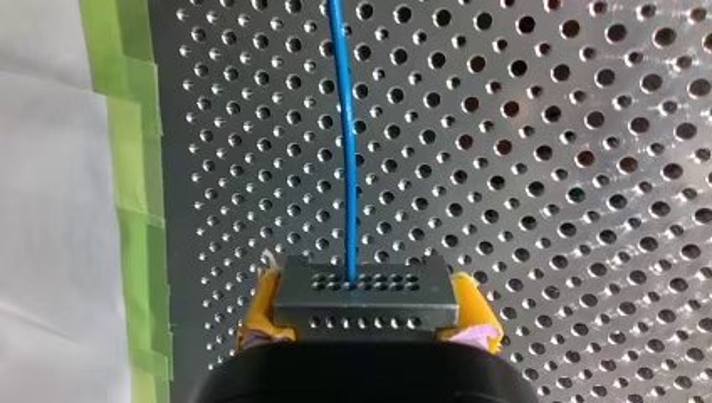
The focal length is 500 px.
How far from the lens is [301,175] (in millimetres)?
312

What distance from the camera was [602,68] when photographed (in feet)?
0.788

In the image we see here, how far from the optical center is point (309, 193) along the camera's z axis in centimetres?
31.6

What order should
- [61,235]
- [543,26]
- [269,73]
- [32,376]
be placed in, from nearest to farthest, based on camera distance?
[543,26] < [269,73] < [61,235] < [32,376]

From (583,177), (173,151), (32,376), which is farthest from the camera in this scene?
(32,376)

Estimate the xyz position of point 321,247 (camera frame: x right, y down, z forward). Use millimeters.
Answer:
(-24, 21, 331)

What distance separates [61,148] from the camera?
36.9cm

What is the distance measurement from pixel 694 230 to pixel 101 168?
14.60 inches

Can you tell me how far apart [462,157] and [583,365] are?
0.147m

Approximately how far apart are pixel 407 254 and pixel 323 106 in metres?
0.103

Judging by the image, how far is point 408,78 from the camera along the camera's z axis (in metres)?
0.269

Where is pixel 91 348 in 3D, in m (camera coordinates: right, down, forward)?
(-0.237, 0.118, 0.452)

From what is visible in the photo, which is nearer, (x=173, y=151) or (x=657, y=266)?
(x=657, y=266)

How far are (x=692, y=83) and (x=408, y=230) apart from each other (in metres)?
0.159

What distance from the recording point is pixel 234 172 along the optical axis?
329mm

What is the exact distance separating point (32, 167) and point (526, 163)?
14.15 inches

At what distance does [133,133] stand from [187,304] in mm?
134

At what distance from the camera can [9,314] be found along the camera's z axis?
492mm

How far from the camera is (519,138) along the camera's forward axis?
0.264 meters

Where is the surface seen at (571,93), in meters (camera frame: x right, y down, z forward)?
(0.104, -0.060, 0.248)

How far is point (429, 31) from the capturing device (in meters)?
0.257

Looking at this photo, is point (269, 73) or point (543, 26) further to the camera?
point (269, 73)

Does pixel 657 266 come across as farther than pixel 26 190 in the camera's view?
No
